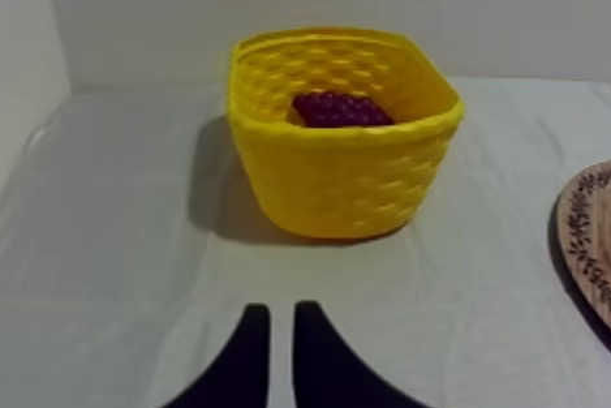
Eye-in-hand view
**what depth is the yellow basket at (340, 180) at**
14.2in

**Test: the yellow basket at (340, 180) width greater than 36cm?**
No

